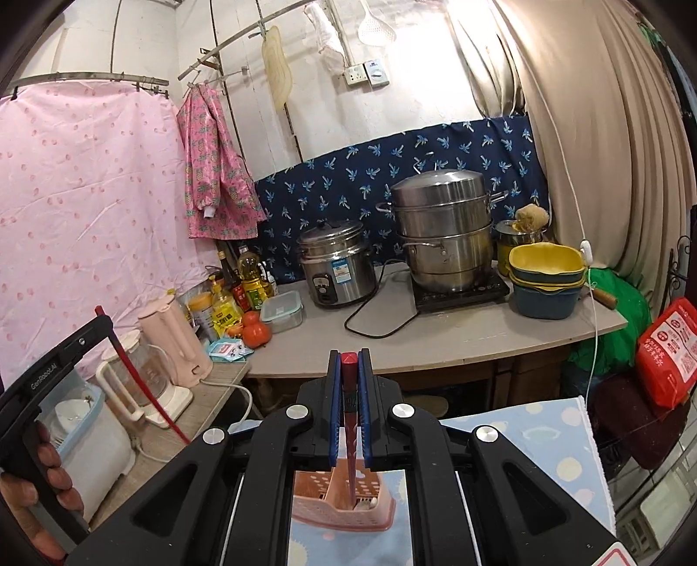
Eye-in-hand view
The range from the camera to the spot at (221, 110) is 86.0 cm.
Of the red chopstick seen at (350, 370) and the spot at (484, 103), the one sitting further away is the spot at (484, 103).
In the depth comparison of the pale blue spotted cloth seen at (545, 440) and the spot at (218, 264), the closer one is the pale blue spotted cloth seen at (545, 440).
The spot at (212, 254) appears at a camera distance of 107.0 cm.
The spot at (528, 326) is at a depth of 56.9 cm.
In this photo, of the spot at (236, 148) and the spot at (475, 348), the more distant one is the spot at (236, 148).
